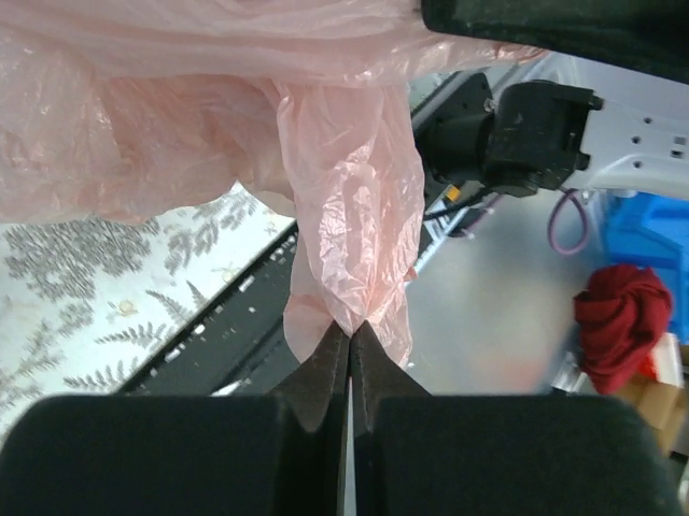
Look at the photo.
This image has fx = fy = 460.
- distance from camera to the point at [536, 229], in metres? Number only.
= 0.623
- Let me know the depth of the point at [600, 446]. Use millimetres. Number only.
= 31
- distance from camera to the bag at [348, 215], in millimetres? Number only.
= 123
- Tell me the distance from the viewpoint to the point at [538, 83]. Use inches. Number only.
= 13.9
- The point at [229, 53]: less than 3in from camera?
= No.
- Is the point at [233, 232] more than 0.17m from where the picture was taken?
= Yes.
